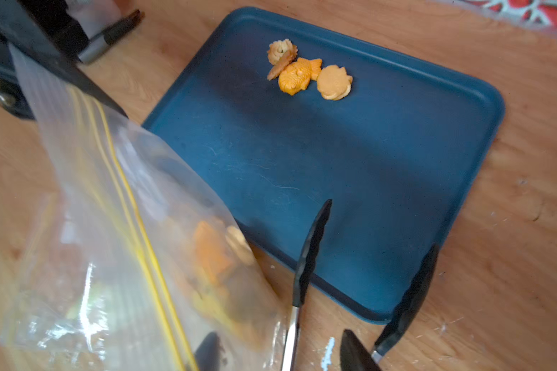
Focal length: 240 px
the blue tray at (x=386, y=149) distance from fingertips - 236 mm
